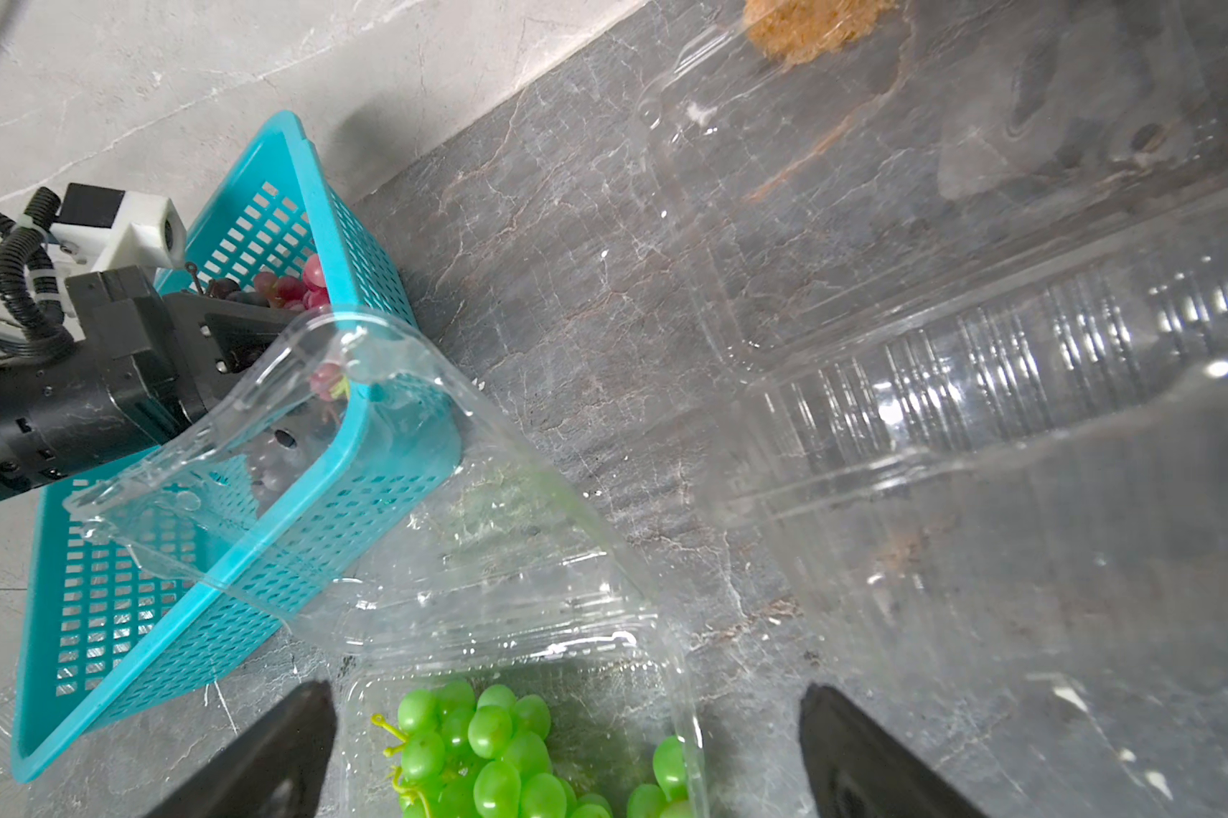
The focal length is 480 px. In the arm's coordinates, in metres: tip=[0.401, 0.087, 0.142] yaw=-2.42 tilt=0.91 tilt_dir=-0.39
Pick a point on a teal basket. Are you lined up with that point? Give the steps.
Teal basket: at (175, 632)
Where the gripper would land, going straight down: (732, 654)
Error right in the picture ≈ -0.252 m
Error up in the picture ≈ 0.003 m
Picture right, in the arm's axes = (cos(yaw), sin(yaw)) = (cos(-2.42), sin(-2.42)) = (-0.751, -0.661)
Picture up, in the arm's axes = (-sin(yaw), cos(yaw)) = (0.661, -0.751)
Move = error right * picture right + error up * picture up = -0.252 * (-0.751, -0.661) + 0.003 * (0.661, -0.751) = (0.191, 0.164) m
New position = tip + move = (0.401, 0.087) + (0.191, 0.164) = (0.592, 0.251) m
Distance to move = sqrt(0.191^2 + 0.164^2) = 0.252 m
Lined up (within 0.02 m)? 0.252 >= 0.02, so no
